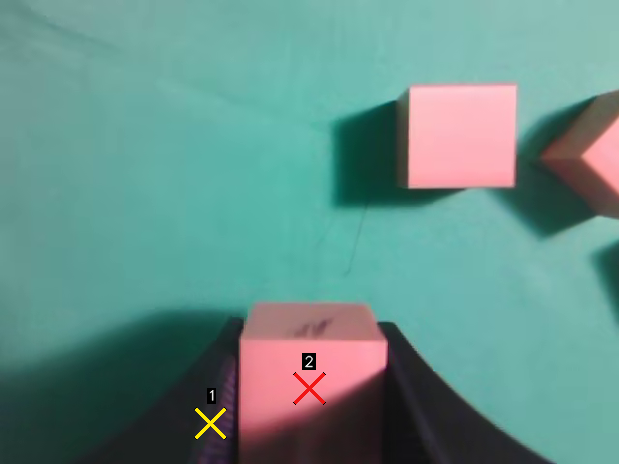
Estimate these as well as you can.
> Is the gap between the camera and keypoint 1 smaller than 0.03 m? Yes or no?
no
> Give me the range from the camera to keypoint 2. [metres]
0.101
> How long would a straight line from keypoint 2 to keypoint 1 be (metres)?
0.026
